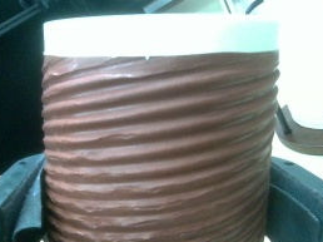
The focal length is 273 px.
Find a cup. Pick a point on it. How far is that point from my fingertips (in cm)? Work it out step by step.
Where the fingertips would meet: at (147, 166), depth ~ 11.2 cm
Cup: at (155, 163), depth ~ 5.9 cm
Ahead = object depth - fingertip depth = 5.9 - 11.2 = -5.3 cm
Right of the fingertips ~ -0.2 cm
Down from the fingertips ~ -0.4 cm
Total distance = sqrt(ahead**2 + right**2 + down**2) = sqrt((-5.3)**2 + (-0.2)**2 + (-0.4)**2) = 5.3 cm
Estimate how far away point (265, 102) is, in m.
0.067
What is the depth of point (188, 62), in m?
0.056
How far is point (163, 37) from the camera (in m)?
0.055
